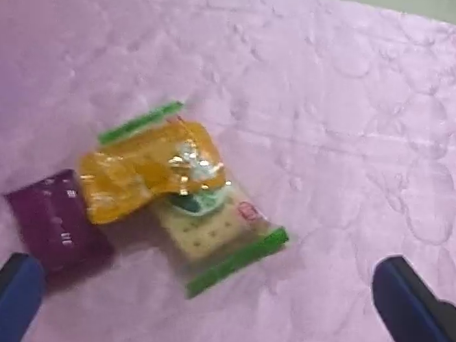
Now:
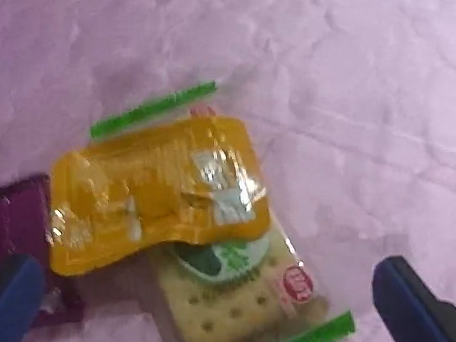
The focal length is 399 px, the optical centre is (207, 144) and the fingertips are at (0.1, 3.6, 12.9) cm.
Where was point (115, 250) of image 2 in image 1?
[132, 205]
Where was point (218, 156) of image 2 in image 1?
[190, 144]
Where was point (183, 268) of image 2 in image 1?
[176, 211]
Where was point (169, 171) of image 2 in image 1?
[159, 155]
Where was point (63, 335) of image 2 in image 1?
[99, 269]
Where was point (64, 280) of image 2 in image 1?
[96, 234]
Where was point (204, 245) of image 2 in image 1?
[188, 194]
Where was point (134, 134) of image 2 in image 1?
[131, 138]
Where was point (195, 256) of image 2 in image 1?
[183, 202]
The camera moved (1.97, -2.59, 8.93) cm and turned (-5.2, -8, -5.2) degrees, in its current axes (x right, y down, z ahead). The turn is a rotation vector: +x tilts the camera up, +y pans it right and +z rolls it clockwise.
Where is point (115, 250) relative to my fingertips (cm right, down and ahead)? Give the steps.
Match in image 1: (132, 205)
Lens distortion: small
Corrected for the turn = (132, 205) rotated by (5.2, 8, 5.2) degrees = (185, 163)
Parallax in y = 163 - 250 = -87 px
Pixels from centre = 163 - 144 = 19 px
Depth = (focal length · move down - pixels from centre · move ahead) / parallax = (399 · (-2.59) - 19 · 8.93) / (-87) = (-1033.41 - 169.67) / (-87) = -1203.08 / (-87) = 13.8 cm
Right of the camera ≈ -3.3 cm
Down from the camera ≈ 3.9 cm
From the fingertips = (right, down, depth) - fingertips = (-3.3, 3.9, 13.8) - (0.1, 3.6, 12.9) = (-3.4, 0.3, 0.9) cm
Would closing now pinch that exact spot? maybe
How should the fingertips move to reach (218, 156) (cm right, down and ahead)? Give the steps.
Match in image 1: (190, 144)
Lens distortion: small
Corrected for the turn = (190, 144) rotated by (5.2, 8, 5.2) degrees = (248, 109)
Parallax in y = 109 - 156 = -47 px
Pixels from centre = 109 - 144 = -35 px
Depth = (focal length · move down - pixels from centre · move ahead) / parallax = (399 · (-2.59) - (-35) · 8.93) / (-47) = (-1033.41 - (-312.55)) / (-47) = -720.86 / (-47) = 15.3 cm
Right of the camera = (x - centre x) · depth / focal length = (218 - 207) · 15.3 / 399 = 0.4 cm
Down from the camera = (y - centre y) · depth / focal length = (156 - 144) · 15.3 / 399 = 0.5 cm
From the fingertips = (right, down, depth) - fingertips = (0.4, 0.5, 15.3) - (0.1, 3.6, 12.9) = (0.3, -3.1, 2.4) cm
Would closing now pinch that exact spot? no
